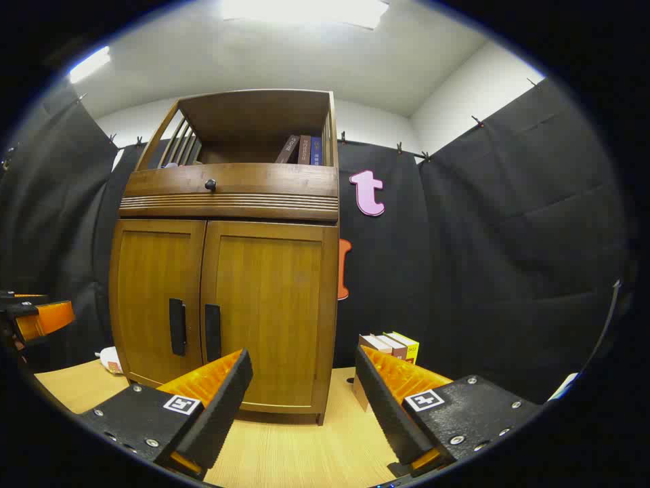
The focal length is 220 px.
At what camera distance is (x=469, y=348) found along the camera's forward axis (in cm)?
78.1

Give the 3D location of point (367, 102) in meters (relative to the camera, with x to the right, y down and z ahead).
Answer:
(0.619, -2.067, 2.225)

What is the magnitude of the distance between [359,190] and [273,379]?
111.3 centimetres

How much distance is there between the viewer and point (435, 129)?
73.10 inches

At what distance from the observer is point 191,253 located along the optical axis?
433 mm

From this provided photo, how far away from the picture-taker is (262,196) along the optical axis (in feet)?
1.59

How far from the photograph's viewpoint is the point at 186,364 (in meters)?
0.37

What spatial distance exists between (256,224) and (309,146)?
54.1 cm

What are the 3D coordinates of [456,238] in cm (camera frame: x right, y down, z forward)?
(71.7, -3.5, 103.3)

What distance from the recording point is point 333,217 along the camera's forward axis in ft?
1.61

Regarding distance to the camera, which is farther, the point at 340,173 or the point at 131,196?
the point at 340,173

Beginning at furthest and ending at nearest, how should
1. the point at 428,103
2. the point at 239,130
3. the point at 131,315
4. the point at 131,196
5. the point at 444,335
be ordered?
the point at 428,103 > the point at 444,335 > the point at 239,130 > the point at 131,196 > the point at 131,315

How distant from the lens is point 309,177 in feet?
1.69

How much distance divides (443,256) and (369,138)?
165.9 cm

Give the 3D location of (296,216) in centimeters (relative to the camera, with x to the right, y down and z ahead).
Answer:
(-6.4, -7.0, 48.1)

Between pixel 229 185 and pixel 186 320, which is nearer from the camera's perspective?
pixel 186 320

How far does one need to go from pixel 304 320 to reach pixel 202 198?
15.95 inches

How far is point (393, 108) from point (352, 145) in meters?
1.77

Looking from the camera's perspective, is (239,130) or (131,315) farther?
(239,130)

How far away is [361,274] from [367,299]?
147 mm

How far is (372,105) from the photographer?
7.416 feet

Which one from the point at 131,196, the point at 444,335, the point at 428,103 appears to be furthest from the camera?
the point at 428,103

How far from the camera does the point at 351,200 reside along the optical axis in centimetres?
118.6
